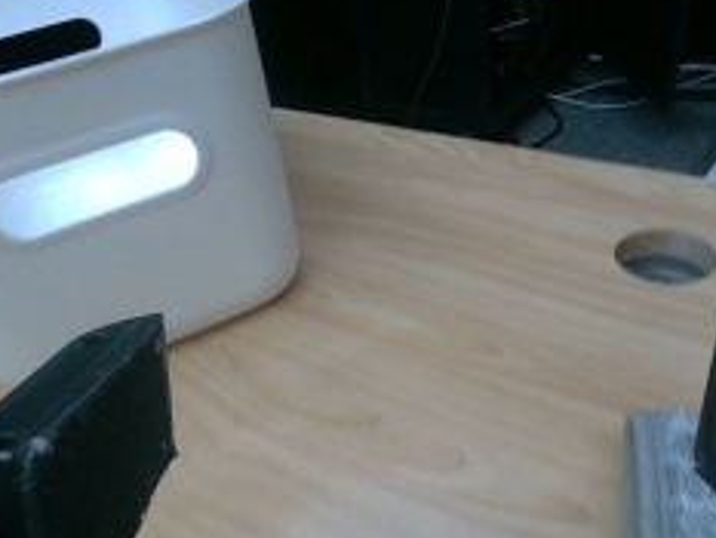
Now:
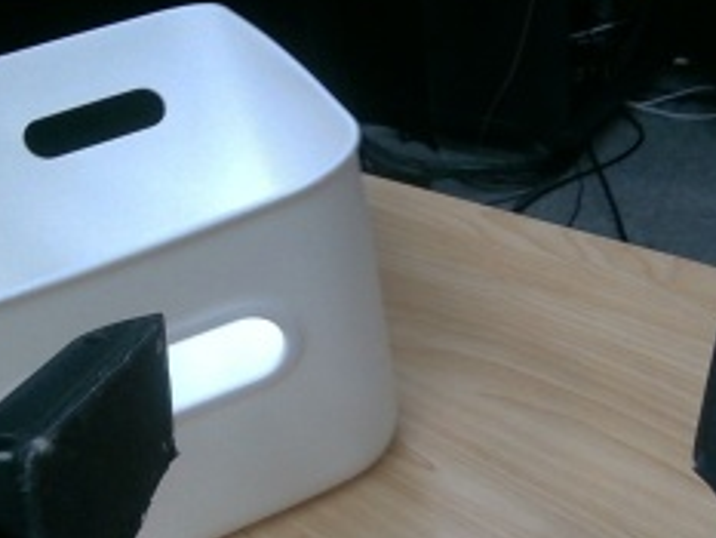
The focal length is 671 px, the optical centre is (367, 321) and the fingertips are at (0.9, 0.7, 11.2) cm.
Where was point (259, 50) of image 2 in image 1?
out of view
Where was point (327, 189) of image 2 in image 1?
[220, 28]
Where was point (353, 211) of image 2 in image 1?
[243, 49]
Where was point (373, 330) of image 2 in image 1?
[269, 154]
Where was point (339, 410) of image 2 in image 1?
[246, 228]
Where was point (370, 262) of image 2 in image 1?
[262, 100]
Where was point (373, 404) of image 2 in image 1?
[277, 228]
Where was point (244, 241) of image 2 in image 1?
[158, 61]
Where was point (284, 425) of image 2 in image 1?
[201, 237]
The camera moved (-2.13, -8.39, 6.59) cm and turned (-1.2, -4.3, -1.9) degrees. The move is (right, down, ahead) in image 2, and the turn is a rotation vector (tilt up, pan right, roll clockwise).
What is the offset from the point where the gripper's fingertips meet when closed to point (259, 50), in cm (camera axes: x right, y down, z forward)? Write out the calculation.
In image 1: out of view, so can't triangulate
Depth ≈ 31.0 cm
Right of the camera = (x - centre x) · depth / focal length = (259 - 367) · 31.0 / 671 = -5.0 cm
Down from the camera = (y - centre y) · depth / focal length = (50 - 321) · 31.0 / 671 = -12.5 cm
From the fingertips = (right, down, depth) - fingertips = (-5.0, -12.5, 31.0) - (0.9, 0.7, 11.2) = (-5.9, -13.2, 19.8) cm
Between the fingers? no
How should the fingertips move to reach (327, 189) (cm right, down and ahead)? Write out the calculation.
In image 1: (220, 28)
Lens distortion: small
Without the rotation = (220, 28) rotated by (1.2, 4.3, 1.9) degrees = (281, 11)
Parallax in y = 11 - 189 = -178 px
Pixels from centre = 11 - 321 = -310 px
Depth = (focal length · move down - pixels from centre · move ahead) / parallax = (671 · (-8.39) - (-310) · 6.59) / (-178) = (-5629.69 - (-2042.9)) / (-178) = -3586.79 / (-178) = 20.2 cm
Right of the camera = (x - centre x) · depth / focal length = (327 - 367) · 20.2 / 671 = -1.2 cm
Down from the camera = (y - centre y) · depth / focal length = (189 - 321) · 20.2 / 671 = -4.0 cm
From the fingertips = (right, down, depth) - fingertips = (-1.2, -4.0, 20.2) - (0.9, 0.7, 11.2) = (-2.1, -4.7, 9.0) cm
Between the fingers? no
